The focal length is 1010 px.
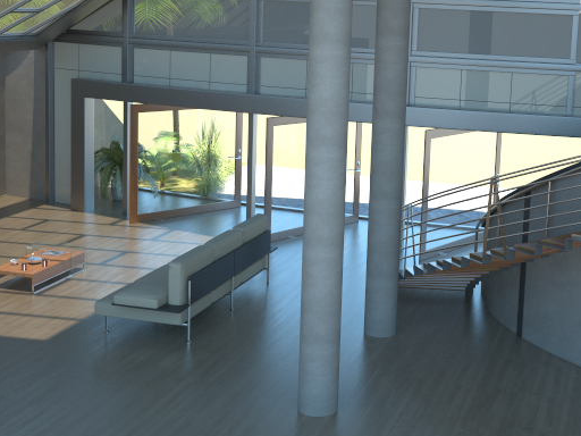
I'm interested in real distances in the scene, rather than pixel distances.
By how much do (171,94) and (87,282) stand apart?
398 centimetres

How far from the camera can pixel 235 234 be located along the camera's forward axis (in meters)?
12.7

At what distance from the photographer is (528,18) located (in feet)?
46.9

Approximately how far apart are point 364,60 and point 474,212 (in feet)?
10.1

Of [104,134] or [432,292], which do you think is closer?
[432,292]

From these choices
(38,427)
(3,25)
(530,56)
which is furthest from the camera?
(3,25)

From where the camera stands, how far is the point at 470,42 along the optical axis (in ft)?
48.0

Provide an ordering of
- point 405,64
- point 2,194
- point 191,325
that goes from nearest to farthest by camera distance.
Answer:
point 405,64, point 191,325, point 2,194

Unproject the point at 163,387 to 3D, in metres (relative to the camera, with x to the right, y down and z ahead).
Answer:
(-1.22, 1.65, 10.24)

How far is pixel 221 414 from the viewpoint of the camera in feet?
31.6

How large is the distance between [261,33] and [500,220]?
23.3 ft

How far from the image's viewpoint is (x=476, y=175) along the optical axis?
52.1 ft

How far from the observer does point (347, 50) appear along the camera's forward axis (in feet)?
29.2

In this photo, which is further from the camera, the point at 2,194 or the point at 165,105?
the point at 2,194

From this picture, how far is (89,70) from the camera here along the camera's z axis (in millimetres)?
17551

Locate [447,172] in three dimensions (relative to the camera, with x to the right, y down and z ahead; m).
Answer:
(2.39, -0.70, 15.20)

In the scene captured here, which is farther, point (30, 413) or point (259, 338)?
point (259, 338)

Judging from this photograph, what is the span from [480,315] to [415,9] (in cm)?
489

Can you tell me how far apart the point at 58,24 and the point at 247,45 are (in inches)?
129

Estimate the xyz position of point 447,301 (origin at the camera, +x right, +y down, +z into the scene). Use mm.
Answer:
(2045, 1086, 13086)

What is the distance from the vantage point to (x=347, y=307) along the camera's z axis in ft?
42.0

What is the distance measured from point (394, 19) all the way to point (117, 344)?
15.3 ft

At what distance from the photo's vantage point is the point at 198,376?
1054 centimetres
